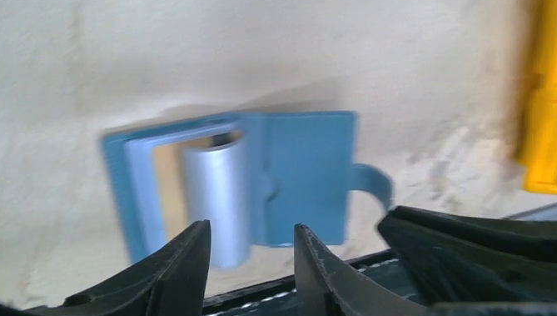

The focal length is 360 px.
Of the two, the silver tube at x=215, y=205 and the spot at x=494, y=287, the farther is the silver tube at x=215, y=205.
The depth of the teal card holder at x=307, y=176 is 0.246 m.
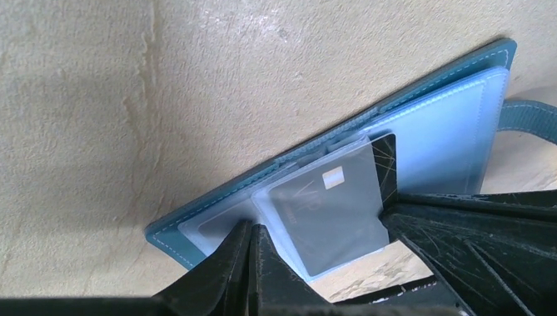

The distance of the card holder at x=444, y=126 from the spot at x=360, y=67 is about 0.054 m.
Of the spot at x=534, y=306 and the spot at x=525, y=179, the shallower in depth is the spot at x=534, y=306.
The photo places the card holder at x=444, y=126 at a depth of 0.151 m.
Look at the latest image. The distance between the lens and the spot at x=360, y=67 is 0.121 m.
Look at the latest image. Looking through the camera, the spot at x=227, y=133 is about 0.118 m away.
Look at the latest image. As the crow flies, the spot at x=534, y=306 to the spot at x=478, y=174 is 0.065 m.
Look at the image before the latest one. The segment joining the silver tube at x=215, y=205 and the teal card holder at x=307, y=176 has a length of 0.066 m.
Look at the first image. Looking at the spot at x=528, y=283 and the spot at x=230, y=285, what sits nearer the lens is the spot at x=528, y=283.
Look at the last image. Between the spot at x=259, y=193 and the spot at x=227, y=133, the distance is 0.032 m.
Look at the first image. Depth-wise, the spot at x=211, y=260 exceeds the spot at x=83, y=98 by 0.052 m.
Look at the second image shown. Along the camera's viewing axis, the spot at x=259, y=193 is 0.139 m out.
